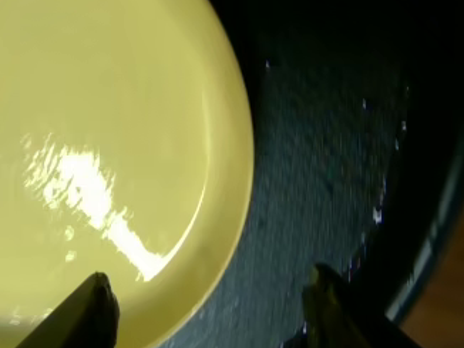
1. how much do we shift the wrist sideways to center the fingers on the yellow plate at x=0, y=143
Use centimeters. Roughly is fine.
Left: 7 centimeters.
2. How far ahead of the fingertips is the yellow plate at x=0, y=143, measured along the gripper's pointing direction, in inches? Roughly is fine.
3 inches.
